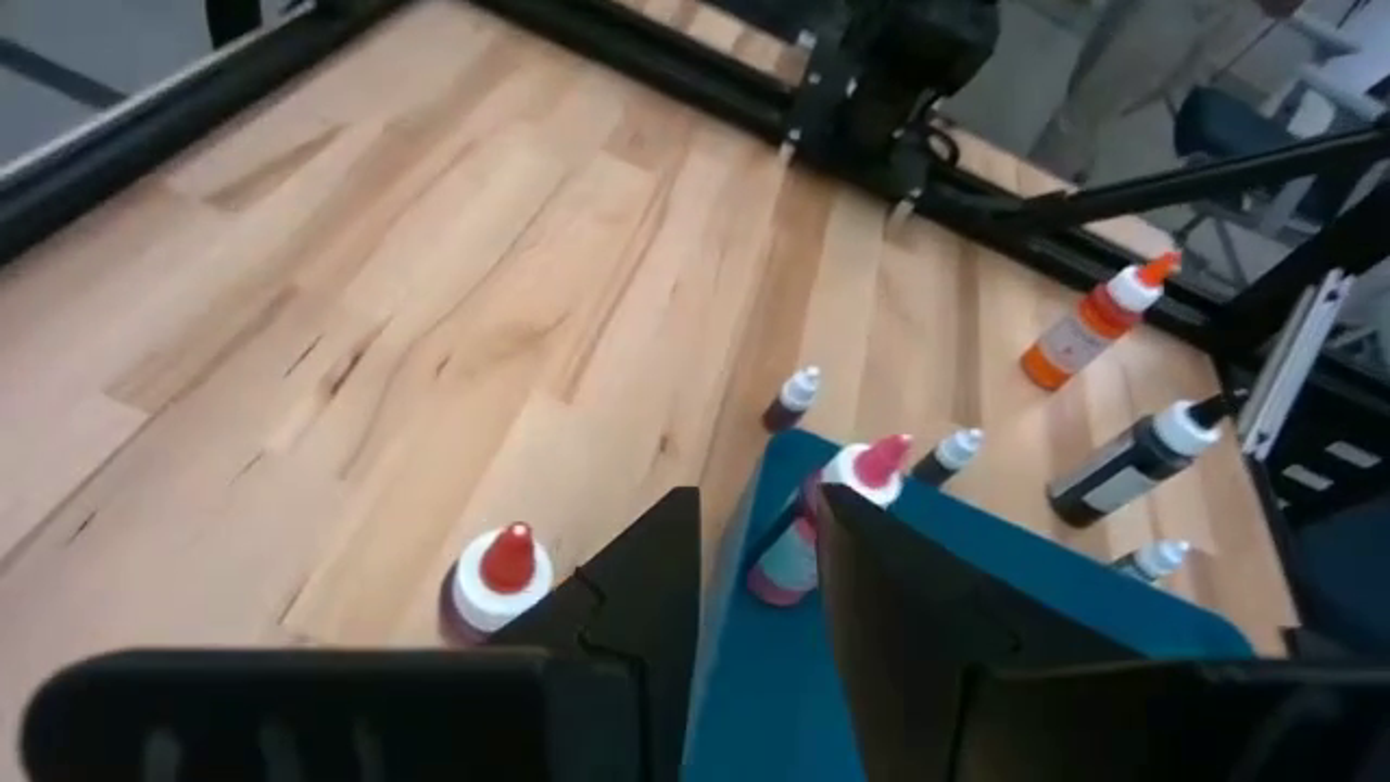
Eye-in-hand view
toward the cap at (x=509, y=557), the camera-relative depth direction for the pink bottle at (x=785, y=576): closer
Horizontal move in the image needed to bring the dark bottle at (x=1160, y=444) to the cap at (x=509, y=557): left.
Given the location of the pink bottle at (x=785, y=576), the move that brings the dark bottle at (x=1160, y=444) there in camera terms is 21.3cm to the left, 5.3cm down and 7.1cm back.
